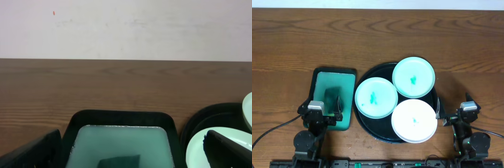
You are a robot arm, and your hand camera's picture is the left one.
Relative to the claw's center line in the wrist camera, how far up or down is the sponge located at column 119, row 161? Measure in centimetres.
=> 14.4 centimeters down
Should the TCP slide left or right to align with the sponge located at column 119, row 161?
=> left
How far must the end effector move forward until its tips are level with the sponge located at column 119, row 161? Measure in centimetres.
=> 9.0 centimeters
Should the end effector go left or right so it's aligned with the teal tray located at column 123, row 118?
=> left
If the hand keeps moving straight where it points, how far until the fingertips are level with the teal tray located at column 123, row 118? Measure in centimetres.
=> 17.4 centimeters
